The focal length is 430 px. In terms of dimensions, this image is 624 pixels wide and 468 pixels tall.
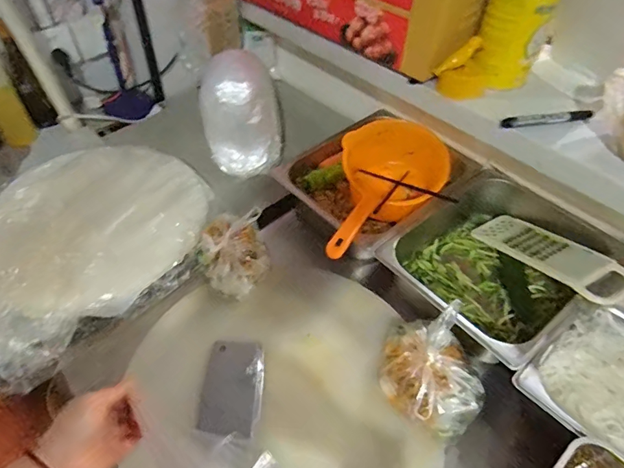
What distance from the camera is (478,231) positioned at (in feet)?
2.74

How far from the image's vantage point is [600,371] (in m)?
0.64

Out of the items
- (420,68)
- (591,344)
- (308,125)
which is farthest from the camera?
(308,125)

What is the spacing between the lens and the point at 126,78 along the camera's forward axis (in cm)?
106.8

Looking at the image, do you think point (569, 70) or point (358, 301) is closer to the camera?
point (358, 301)

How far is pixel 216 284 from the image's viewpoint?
0.73 m

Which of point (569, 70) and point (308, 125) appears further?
point (308, 125)

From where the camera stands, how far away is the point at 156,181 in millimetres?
862

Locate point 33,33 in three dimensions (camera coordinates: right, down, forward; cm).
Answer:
(-62.4, -44.9, 92.6)

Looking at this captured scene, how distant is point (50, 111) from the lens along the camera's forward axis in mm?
1017

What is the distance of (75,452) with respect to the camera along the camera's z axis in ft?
1.21

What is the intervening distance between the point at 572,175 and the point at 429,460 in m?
0.46

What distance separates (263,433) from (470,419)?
281mm

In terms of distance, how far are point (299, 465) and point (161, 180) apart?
585 mm

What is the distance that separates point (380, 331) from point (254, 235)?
26.9 centimetres

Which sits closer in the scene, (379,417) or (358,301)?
(379,417)

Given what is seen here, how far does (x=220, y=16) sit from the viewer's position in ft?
3.20

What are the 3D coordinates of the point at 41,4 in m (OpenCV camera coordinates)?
(-0.593, -0.504, 0.908)

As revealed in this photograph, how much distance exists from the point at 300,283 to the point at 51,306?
40.1 centimetres

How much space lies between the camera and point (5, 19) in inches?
34.45

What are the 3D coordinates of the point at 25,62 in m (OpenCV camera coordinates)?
(-0.654, -0.391, 0.943)

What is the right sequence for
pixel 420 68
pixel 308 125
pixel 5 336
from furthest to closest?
1. pixel 308 125
2. pixel 420 68
3. pixel 5 336

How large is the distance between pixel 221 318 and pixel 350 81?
26.97 inches
